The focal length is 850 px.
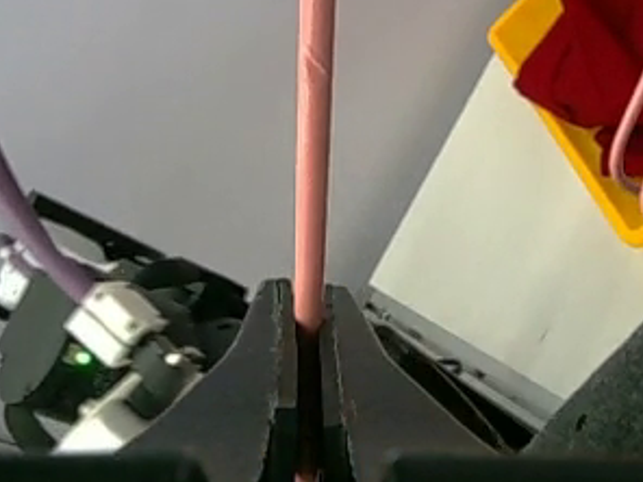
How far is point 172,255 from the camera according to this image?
962 millimetres

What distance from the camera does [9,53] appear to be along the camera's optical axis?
820 mm

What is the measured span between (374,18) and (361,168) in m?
0.18

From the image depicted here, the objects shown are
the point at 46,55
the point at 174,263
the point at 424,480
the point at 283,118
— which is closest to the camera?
the point at 424,480

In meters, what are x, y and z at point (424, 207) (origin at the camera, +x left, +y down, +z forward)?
(-0.122, -0.041, 1.011)

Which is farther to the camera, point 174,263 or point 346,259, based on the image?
point 346,259

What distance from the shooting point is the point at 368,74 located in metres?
1.01

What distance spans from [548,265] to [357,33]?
0.36 metres

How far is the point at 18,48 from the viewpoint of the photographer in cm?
82.3

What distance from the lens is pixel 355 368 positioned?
9.5cm

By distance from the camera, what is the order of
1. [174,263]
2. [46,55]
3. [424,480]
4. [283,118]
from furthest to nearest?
[283,118]
[46,55]
[174,263]
[424,480]

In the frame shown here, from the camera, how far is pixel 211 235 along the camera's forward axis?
3.203 ft

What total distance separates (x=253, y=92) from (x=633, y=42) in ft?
1.36

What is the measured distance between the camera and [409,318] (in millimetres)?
955

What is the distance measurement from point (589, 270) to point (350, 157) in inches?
13.89

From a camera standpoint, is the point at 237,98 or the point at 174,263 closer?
the point at 174,263

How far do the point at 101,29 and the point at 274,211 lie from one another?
29.1cm

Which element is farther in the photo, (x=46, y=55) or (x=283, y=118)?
(x=283, y=118)

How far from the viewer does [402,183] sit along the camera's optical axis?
1.08m

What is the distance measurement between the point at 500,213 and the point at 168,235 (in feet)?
1.20

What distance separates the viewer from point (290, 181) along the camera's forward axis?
3.290 feet

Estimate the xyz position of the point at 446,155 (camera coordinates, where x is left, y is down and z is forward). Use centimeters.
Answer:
(-15.0, -10.4, 101.7)

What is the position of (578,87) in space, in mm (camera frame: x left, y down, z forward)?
(-228, -136, 746)
